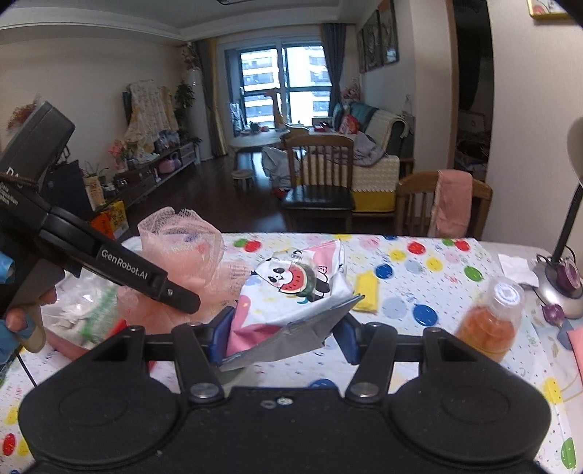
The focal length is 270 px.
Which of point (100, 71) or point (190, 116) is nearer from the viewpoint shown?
point (100, 71)

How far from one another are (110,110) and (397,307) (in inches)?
135.35

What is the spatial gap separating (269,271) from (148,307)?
0.339 ft

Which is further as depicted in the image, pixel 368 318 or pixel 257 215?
pixel 257 215

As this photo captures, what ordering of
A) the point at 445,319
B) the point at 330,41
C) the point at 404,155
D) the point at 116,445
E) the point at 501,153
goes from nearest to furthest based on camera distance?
the point at 116,445 < the point at 445,319 < the point at 501,153 < the point at 404,155 < the point at 330,41

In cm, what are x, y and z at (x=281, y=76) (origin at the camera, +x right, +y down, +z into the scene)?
(-8.6, -301.2, 405.7)

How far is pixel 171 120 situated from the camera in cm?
353.9

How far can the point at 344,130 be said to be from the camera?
3057 mm

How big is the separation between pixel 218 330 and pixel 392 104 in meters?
2.640

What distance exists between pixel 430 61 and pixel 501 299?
1972 mm

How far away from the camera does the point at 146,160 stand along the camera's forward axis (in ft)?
9.878

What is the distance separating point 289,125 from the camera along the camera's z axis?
168.33 inches

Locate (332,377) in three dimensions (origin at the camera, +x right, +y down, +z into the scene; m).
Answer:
(0.060, 0.166, 0.324)

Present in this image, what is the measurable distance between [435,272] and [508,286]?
31.1cm

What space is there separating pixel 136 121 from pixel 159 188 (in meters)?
1.001

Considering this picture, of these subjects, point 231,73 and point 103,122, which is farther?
point 231,73

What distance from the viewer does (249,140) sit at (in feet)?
10.748

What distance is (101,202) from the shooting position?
2168mm

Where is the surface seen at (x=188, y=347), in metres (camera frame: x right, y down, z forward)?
(-0.033, 0.033, 0.084)

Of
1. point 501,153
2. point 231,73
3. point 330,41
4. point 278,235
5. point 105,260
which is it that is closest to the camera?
point 105,260

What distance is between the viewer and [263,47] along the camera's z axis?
148.90 inches

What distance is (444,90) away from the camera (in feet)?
4.741

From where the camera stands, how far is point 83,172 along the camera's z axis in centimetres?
214.9
